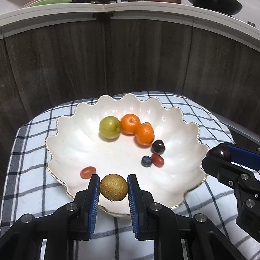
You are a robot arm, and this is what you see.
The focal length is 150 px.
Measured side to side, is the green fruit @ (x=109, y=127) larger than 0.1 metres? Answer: No.
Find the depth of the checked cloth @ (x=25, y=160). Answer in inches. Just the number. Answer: 11.5
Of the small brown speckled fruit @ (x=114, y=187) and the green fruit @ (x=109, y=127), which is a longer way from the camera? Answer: green fruit
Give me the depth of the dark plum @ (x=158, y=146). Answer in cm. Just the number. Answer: 28.6
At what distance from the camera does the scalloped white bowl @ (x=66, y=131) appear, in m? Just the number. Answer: 0.293
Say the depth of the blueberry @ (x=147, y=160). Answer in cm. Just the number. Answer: 26.9
